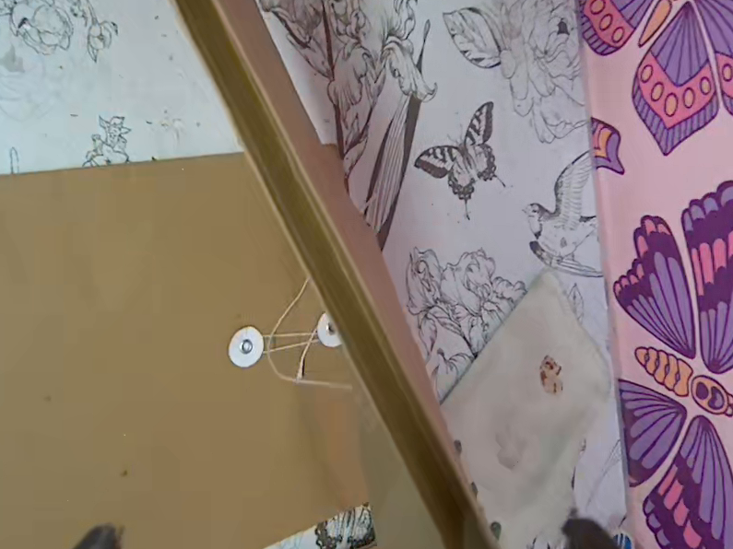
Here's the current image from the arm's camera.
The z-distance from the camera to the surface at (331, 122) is 43.9 cm.
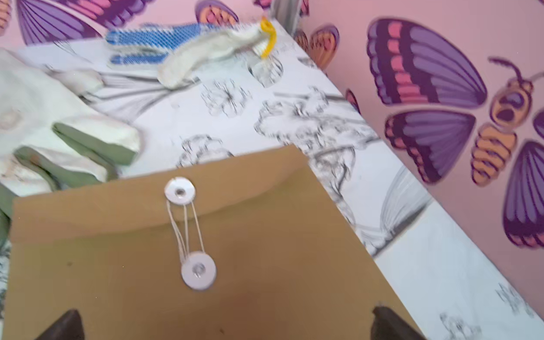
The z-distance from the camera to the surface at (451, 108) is 31.6 cm.
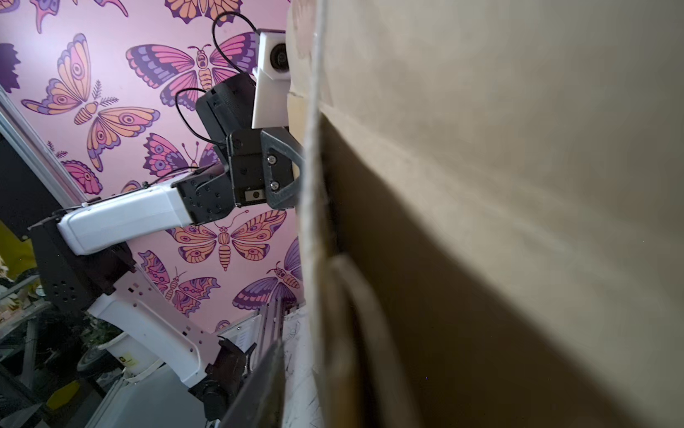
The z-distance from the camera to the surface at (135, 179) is 67.1 cm.
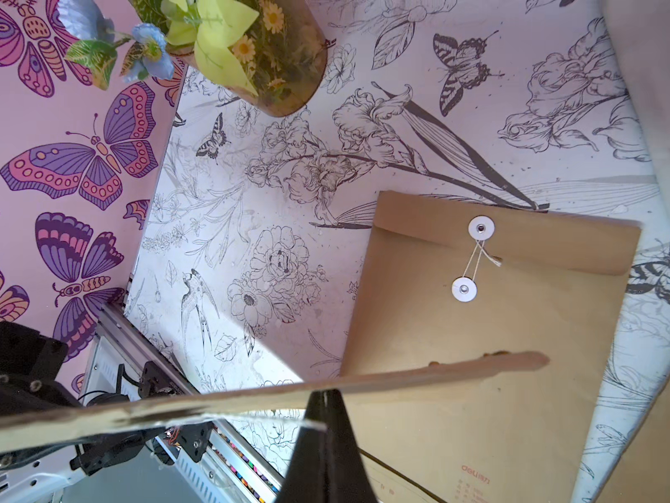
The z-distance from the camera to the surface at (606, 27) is 27.4 cm.
